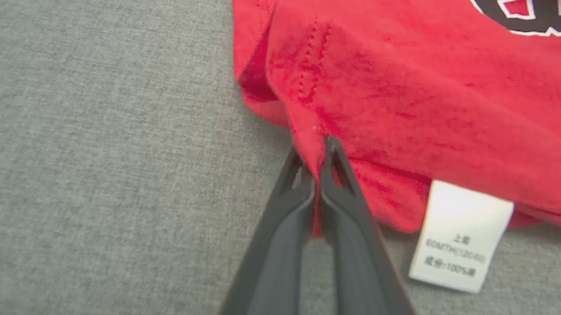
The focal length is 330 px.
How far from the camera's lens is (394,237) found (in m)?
0.116

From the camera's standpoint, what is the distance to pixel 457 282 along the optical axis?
10.5cm

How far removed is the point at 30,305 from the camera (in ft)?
0.317

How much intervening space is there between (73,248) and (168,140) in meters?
0.043

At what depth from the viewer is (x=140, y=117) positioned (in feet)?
0.406

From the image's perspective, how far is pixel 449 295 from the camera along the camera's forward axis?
0.107m

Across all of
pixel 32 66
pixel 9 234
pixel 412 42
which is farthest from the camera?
pixel 412 42

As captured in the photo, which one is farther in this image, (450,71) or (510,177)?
(450,71)

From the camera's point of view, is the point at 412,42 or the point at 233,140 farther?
the point at 412,42

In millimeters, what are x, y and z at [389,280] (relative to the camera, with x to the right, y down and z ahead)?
(20, 23, 62)

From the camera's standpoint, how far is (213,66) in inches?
5.43

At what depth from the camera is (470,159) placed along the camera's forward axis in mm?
110

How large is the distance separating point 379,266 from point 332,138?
45mm

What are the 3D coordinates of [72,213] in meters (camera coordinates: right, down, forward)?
(-0.064, 0.017, 0.107)

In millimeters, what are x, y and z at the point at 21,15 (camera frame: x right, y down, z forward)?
(-112, -61, 142)

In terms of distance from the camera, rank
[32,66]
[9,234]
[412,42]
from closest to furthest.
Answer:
[9,234] < [32,66] < [412,42]

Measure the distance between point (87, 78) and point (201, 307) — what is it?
3.74 inches

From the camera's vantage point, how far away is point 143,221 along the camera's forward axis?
0.355 ft

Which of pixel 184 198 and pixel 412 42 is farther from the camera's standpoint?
pixel 412 42

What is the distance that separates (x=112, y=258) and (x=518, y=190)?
13.3 cm

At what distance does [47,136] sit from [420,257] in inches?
5.18

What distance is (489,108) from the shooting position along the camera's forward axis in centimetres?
11.3

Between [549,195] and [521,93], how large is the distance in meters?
0.061
